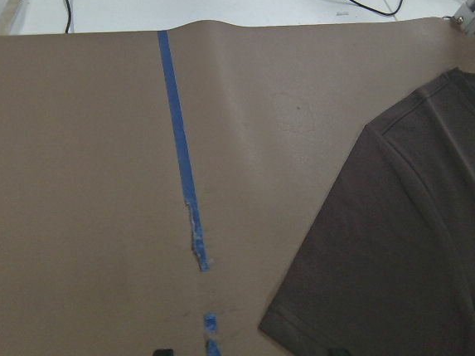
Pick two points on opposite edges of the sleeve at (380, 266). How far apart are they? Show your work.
Physical size ≈ 12.1 cm
Endpoints: (310, 229), (449, 303)
Apparent size = √((449 - 310)² + (303 - 229)²) = 157 px
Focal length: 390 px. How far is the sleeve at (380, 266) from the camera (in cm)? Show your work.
Depth = focal length × physical size / apparent size = 390 × 12.1 / 157 = 30.1 cm
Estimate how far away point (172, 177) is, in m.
0.327
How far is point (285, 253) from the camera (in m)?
0.307
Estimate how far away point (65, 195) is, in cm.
30.6
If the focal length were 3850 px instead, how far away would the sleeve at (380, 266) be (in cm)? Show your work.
Depth = focal length × physical size / apparent size = 3850 × 12.1 / 157 = 296.7 cm
